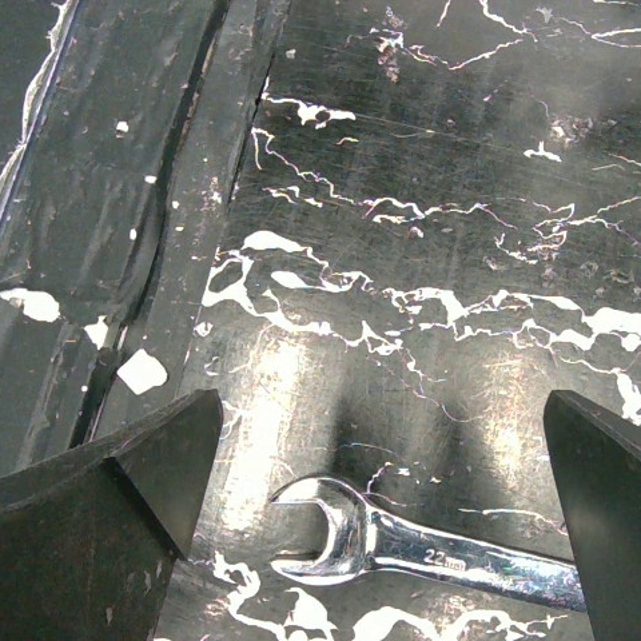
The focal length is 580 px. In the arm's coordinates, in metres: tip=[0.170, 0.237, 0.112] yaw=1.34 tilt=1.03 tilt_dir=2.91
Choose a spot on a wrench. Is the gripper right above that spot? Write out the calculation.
Wrench: pixel (377, 541)
Spot straight below the gripper: (381, 407)
Offset right in the picture ≈ -0.002 m
Offset up in the picture ≈ -0.054 m
Picture right, in the arm's axes = (cos(yaw), sin(yaw)) = (cos(1.34), sin(1.34)) = (0.229, 0.973)
Picture up, in the arm's axes = (-sin(yaw), cos(yaw)) = (-0.973, 0.229)
Move = offset right * picture right + offset up * picture up = -0.002 * (0.229, 0.973) + (-0.054) * (-0.973, 0.229) = (0.052, -0.014) m
Goal = tip + move = (0.170, 0.237) + (0.052, -0.014) = (0.222, 0.223) m
Length of the move = sqrt(0.052^2 + (-0.014)^2) = 0.054 m
Lined up (within 0.02 m)? 0.054 >= 0.02, so no
